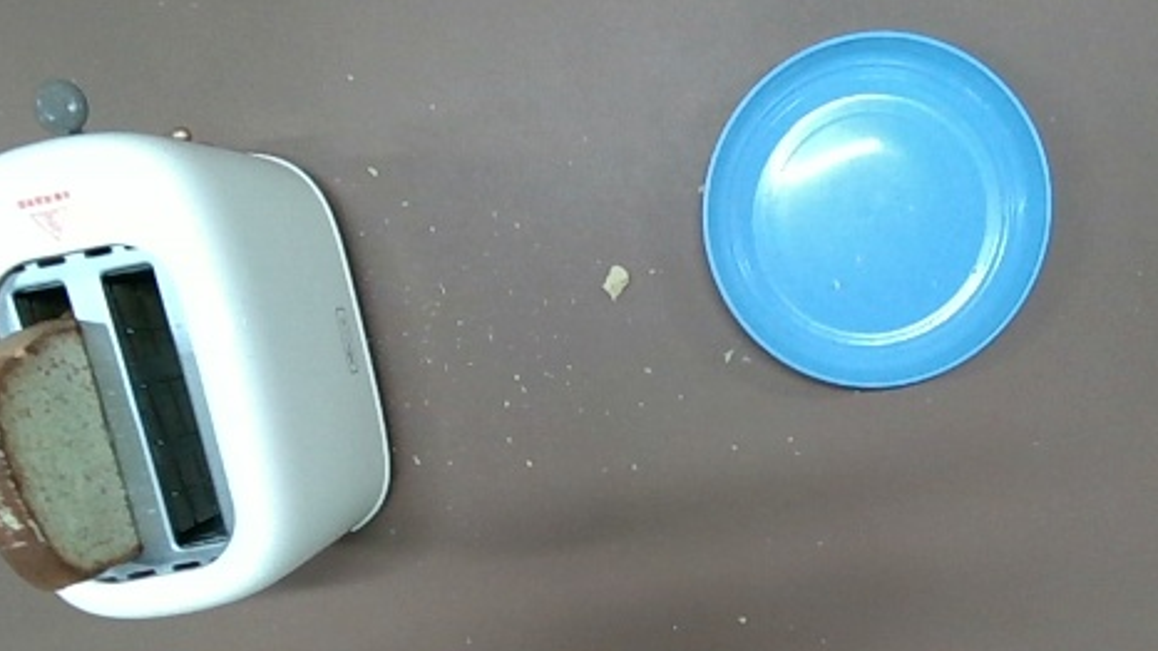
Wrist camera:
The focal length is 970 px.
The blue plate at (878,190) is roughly 7.8 in across.
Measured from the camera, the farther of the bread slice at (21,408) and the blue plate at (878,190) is the blue plate.
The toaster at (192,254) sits 16.6 in from the camera.
